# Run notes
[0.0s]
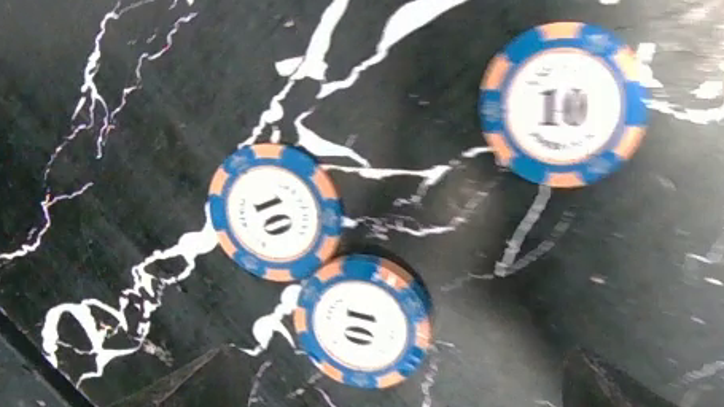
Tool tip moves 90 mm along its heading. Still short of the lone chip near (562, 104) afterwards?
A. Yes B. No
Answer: B
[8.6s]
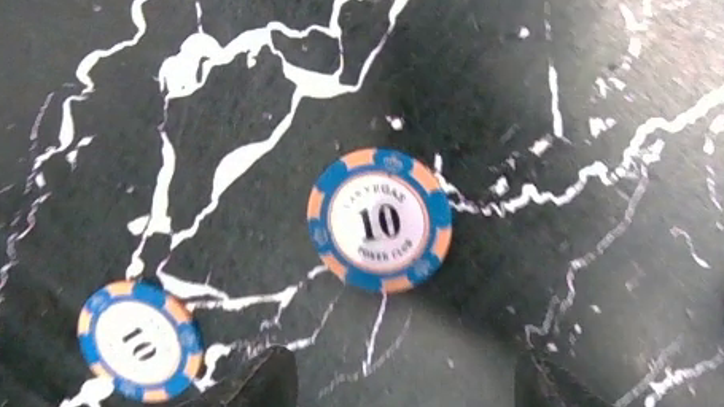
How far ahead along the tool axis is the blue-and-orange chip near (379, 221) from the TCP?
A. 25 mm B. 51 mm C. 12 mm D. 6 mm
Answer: B
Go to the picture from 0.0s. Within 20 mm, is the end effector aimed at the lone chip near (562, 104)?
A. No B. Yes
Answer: A
